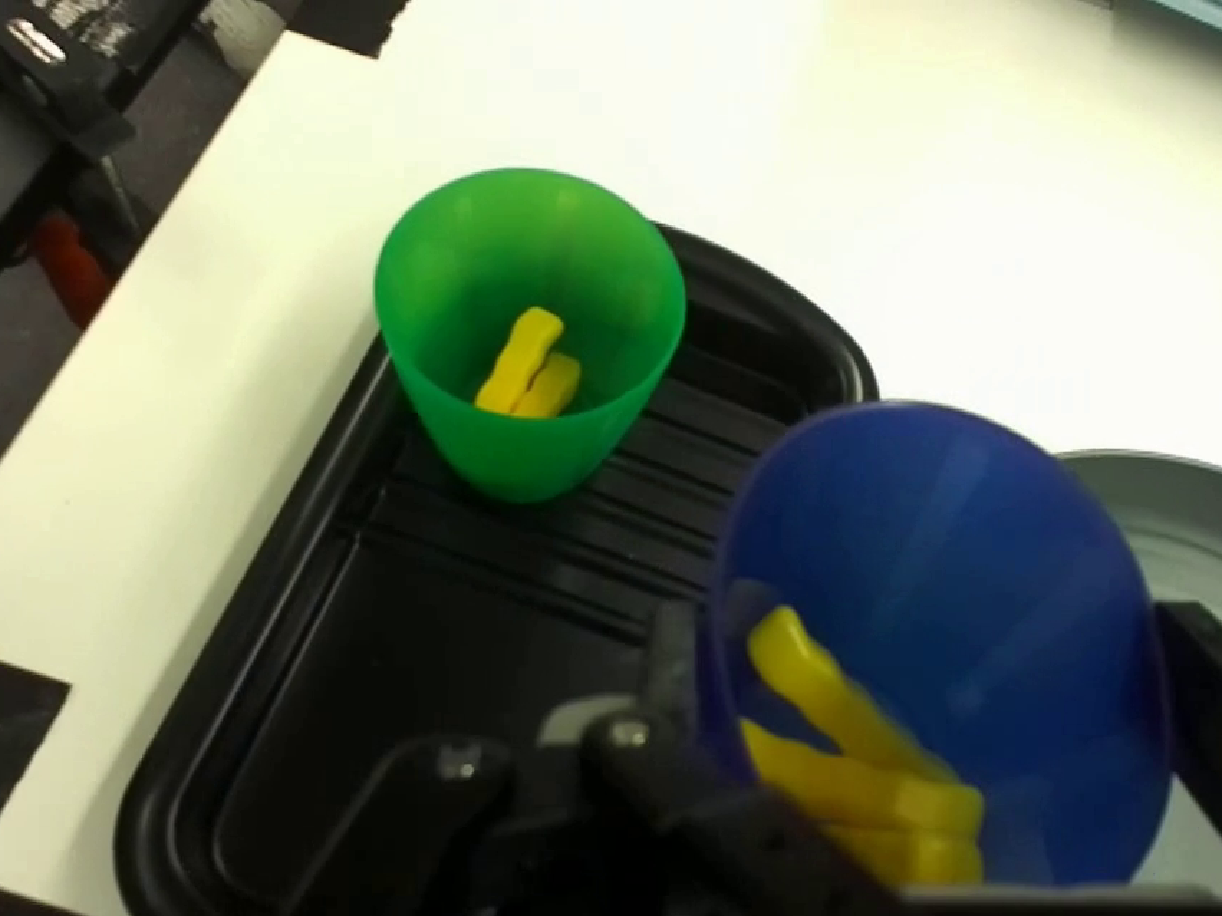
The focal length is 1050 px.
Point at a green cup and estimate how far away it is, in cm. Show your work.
Position in the image: (521, 239)
Edges: (394, 229), (640, 411)
Size in pixels = sqrt((640 - 394)^2 + (411 - 229)^2) = 306 px
Real size: about 7.9 cm
Depth = focal length * real size / size in pixels = 1050 * 7.9 / 306 = 27.1 cm
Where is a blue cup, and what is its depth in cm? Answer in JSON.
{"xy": [918, 529], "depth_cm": 18.4}
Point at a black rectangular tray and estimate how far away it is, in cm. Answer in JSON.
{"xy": [438, 608], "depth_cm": 31.1}
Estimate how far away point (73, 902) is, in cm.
26.6
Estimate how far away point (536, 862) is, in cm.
11.4
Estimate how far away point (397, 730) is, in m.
0.296
